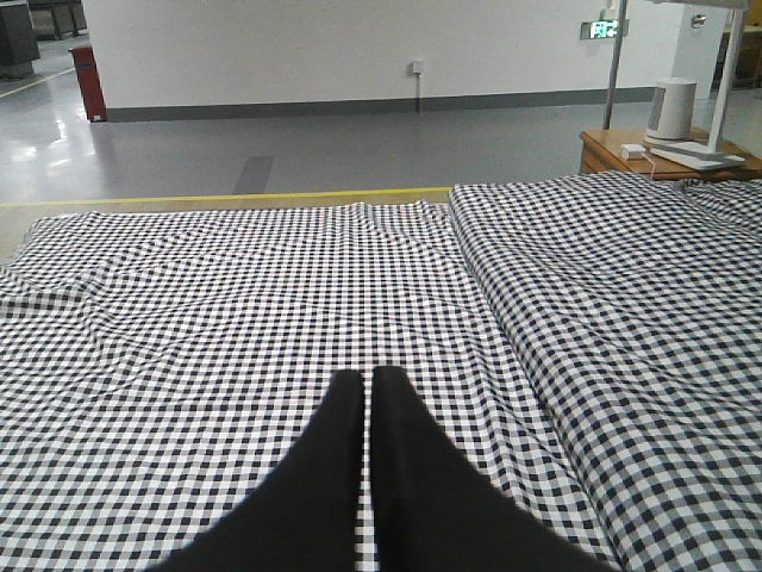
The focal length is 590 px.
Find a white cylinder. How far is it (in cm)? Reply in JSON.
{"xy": [670, 119], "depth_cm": 183.2}
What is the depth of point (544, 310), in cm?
88.1
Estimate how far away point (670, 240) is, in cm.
104.6
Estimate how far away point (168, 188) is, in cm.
323.4
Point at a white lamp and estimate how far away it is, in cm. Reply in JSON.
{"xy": [703, 157], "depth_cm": 168.1}
